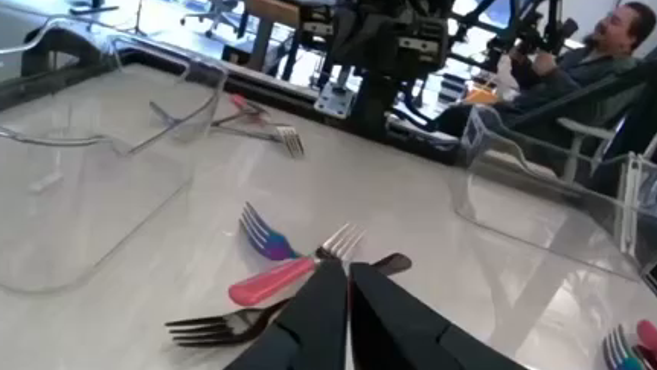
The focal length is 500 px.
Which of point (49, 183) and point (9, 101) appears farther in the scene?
point (9, 101)

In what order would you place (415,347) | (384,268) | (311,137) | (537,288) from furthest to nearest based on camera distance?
(311,137), (537,288), (384,268), (415,347)

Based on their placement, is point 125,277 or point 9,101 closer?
point 125,277

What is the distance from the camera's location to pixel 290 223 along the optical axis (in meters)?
0.489

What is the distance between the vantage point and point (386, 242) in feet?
1.692

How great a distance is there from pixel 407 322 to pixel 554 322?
1.541 ft

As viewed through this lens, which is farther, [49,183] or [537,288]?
[537,288]

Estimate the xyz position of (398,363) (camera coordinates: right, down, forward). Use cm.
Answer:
(1.0, 2.5, 6.9)

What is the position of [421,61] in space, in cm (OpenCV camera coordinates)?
(10.9, -14.6, 59.7)

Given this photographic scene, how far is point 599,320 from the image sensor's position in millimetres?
518

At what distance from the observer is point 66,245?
0.299 metres

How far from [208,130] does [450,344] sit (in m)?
0.586

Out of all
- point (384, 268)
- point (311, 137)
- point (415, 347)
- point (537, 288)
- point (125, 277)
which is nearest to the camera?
point (415, 347)

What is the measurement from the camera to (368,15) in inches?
23.54

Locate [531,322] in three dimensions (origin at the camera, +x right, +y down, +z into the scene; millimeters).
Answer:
(189, 129, 469)

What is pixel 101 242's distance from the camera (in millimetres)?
340

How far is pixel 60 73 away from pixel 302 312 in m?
0.617

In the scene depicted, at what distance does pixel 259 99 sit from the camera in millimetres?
806

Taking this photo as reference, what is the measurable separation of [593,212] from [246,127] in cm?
50.4

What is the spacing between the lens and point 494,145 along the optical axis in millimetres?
735

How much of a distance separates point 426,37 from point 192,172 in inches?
12.24

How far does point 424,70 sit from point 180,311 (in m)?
0.411

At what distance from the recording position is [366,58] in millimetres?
612
